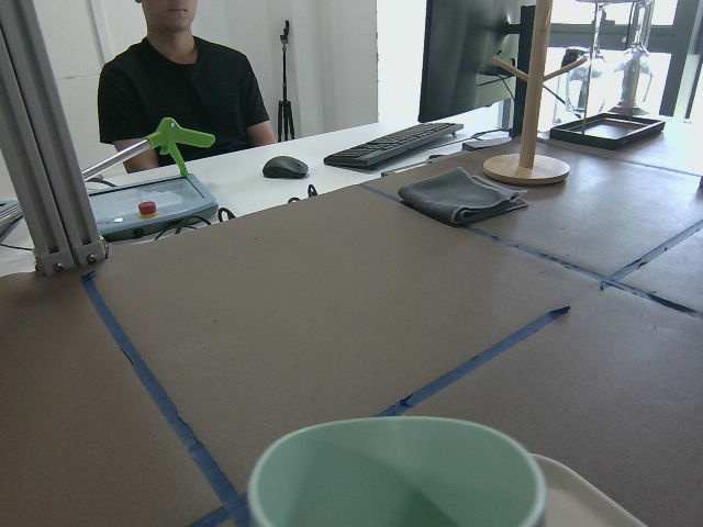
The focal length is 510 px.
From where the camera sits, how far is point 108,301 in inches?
19.43

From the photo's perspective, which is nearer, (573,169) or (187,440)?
(187,440)

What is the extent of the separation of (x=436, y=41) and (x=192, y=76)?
842mm

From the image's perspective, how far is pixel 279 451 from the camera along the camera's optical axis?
0.15 m

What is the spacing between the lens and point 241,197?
107.0cm

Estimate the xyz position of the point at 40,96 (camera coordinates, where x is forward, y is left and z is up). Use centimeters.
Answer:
(47.2, 28.9, 15.8)

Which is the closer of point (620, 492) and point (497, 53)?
point (620, 492)

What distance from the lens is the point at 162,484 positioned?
298 millimetres

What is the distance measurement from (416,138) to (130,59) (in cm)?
83.7

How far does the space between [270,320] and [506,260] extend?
10.14 inches

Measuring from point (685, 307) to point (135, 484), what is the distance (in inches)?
17.97

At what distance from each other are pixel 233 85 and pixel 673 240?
52.39 inches

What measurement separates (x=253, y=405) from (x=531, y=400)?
0.19m

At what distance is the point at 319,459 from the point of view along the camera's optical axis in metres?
0.16

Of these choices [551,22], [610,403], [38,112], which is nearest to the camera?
[610,403]

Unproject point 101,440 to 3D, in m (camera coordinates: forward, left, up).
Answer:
(0.332, 0.163, -0.113)

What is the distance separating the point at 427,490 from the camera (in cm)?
16.3

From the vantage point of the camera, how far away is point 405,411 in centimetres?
34.5

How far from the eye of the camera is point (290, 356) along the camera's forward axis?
0.41 m

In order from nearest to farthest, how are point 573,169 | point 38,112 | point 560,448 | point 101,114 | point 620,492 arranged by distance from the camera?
1. point 620,492
2. point 560,448
3. point 38,112
4. point 573,169
5. point 101,114

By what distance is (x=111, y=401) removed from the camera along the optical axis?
36.5 centimetres

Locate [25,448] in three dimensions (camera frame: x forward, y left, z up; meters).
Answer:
(0.327, 0.210, -0.117)

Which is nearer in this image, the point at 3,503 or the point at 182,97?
the point at 3,503
